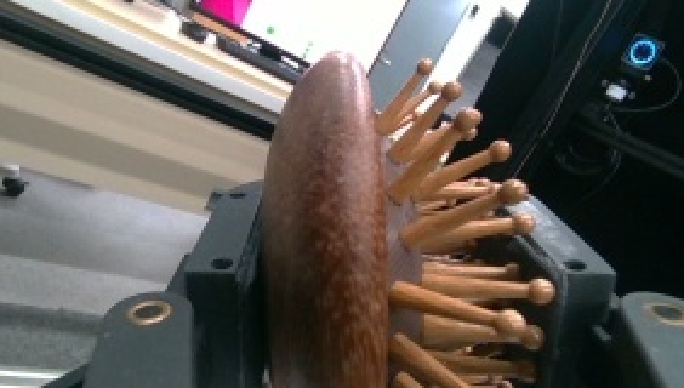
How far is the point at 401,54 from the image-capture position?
17.103 feet

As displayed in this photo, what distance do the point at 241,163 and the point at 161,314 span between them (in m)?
1.370

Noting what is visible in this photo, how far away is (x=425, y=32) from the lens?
5.235 meters

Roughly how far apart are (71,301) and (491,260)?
4.851 feet

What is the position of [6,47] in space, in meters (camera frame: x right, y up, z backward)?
(-0.694, 0.303, -1.052)

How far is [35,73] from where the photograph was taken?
1099 millimetres

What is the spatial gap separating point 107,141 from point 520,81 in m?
1.003

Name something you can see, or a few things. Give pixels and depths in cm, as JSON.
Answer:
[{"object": "round-tipped wooden pins", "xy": [466, 231], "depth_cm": 9.3}]

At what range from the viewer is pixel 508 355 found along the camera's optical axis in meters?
0.088

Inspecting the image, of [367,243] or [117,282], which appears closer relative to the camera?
[367,243]

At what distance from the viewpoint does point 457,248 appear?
0.097 m

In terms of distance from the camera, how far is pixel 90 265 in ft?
4.997

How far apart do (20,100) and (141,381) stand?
4.185 ft

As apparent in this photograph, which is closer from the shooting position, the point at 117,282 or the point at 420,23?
the point at 117,282

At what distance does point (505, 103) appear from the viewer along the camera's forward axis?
1305mm

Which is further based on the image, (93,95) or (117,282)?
(117,282)

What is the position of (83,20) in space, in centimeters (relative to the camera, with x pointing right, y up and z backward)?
(-52.6, 35.3, -104.5)

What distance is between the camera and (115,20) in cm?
109.2
